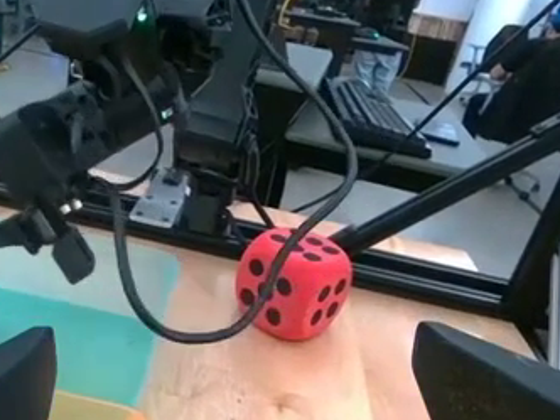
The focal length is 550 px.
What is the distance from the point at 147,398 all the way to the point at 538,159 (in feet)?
1.412

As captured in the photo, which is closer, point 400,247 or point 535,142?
point 535,142

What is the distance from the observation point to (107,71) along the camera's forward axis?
0.315 metres

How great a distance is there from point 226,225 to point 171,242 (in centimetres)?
6.9

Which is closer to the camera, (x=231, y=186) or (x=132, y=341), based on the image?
(x=132, y=341)

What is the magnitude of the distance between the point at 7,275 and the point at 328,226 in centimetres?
41.8

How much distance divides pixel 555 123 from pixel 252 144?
0.284 meters

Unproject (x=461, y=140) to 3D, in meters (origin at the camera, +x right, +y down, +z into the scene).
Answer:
(0.330, -0.127, 1.108)

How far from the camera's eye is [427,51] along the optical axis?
4919mm

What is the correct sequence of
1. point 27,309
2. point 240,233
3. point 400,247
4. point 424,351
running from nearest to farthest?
point 424,351 < point 27,309 < point 240,233 < point 400,247

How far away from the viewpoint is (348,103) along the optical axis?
42.34 inches

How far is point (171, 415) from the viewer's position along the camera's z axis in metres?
0.374

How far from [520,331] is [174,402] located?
0.406m

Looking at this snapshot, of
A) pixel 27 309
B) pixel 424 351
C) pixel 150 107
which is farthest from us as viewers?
pixel 27 309

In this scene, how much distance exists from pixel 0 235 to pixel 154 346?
15.9 cm

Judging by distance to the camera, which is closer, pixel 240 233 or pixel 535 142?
pixel 535 142

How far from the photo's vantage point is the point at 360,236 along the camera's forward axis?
2.008 feet

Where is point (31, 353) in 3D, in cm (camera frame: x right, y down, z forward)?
(-4.2, 2.4, 8.6)

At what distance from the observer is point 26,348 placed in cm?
8.6

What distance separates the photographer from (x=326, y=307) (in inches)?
19.57

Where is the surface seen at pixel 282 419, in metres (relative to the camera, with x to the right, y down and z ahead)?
(0.001, 0.155, 0.403)

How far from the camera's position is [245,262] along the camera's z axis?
1.643ft

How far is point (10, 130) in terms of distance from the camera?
0.294 meters
